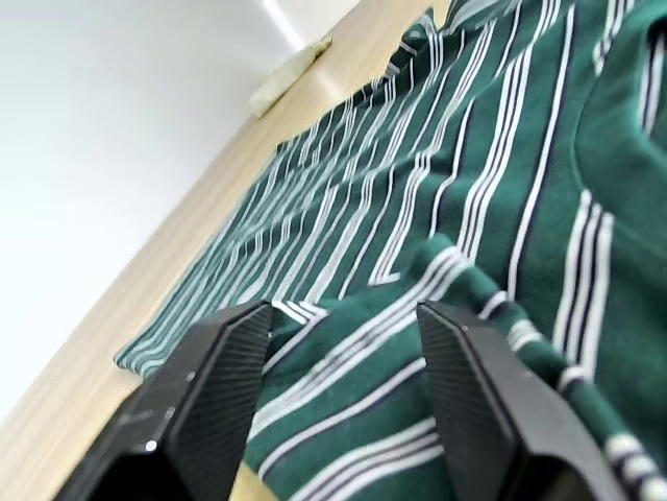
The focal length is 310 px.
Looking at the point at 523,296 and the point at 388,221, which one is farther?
the point at 388,221

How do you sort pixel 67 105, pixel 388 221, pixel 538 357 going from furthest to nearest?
pixel 67 105
pixel 388 221
pixel 538 357

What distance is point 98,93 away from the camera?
58.3 cm

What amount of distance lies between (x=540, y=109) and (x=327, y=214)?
0.460 ft

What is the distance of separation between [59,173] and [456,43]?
0.64 m

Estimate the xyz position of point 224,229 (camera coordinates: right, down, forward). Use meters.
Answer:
(-0.147, -0.055, 0.411)

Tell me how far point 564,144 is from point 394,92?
0.21m

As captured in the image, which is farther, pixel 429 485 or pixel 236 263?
pixel 236 263

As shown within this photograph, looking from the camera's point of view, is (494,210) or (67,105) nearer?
(494,210)

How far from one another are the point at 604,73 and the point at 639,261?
9.9 cm

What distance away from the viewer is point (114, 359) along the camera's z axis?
34.1cm

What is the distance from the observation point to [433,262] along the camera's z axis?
0.13 metres

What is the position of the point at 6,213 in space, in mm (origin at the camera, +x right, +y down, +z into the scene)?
(-526, -92, 494)

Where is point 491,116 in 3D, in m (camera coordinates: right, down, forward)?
(0.080, -0.081, 0.165)

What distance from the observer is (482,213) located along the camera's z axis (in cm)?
13.0

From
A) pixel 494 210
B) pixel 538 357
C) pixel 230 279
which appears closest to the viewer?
pixel 538 357

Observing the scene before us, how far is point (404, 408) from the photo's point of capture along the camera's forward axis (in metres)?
0.11

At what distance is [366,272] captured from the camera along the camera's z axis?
0.17 m

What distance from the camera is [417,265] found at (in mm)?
133

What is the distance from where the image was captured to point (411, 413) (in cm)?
10.7

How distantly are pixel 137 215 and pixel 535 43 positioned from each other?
2.243 ft

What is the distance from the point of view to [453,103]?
213mm

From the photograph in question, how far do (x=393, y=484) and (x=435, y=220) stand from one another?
0.354 ft
